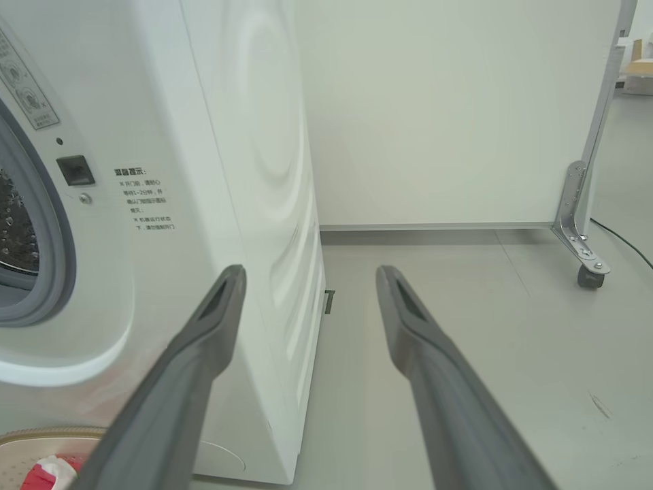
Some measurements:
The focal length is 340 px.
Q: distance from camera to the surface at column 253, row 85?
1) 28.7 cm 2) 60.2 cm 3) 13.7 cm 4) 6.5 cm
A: 1
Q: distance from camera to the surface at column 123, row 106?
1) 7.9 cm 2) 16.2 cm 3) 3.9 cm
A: 2
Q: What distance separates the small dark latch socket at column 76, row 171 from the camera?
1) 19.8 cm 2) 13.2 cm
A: 1
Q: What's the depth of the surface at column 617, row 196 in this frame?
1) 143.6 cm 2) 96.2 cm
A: 2
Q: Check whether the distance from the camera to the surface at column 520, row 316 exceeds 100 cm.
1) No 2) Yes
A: 1
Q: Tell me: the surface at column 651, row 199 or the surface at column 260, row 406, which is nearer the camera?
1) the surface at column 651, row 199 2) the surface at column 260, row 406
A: 2
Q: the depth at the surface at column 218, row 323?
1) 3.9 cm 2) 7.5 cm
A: 2
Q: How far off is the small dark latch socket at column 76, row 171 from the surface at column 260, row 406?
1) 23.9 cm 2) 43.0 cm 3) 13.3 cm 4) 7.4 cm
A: 1
